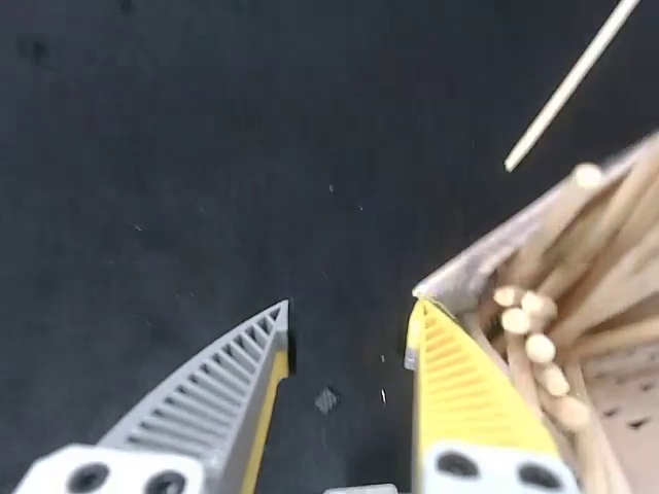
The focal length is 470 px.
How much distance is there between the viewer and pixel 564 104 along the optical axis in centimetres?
30.3

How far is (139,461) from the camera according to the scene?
0.073 m

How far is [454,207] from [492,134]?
0.054 meters

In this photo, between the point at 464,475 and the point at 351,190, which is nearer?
the point at 464,475

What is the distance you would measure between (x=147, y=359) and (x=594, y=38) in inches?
14.15

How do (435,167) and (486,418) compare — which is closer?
(486,418)

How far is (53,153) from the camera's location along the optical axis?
12.81 inches

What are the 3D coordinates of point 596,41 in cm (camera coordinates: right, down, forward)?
(18.4, -13.1, 30.8)

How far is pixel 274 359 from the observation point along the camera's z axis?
116mm

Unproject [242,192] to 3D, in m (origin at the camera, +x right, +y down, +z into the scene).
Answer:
(-0.050, -0.032, 0.312)

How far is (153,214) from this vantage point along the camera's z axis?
12.40 inches

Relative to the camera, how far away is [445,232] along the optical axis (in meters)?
0.296

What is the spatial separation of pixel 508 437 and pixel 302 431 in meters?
0.223

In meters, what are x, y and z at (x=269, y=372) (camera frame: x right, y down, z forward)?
(-0.011, 0.031, 0.110)

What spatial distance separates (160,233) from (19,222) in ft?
0.324

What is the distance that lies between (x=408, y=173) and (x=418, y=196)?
0.016 meters

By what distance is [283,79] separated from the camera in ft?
1.054

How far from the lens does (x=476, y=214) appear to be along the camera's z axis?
11.67 inches

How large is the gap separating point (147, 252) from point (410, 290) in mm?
173

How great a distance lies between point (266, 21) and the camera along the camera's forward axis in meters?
0.327

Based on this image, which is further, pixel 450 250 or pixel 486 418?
pixel 450 250
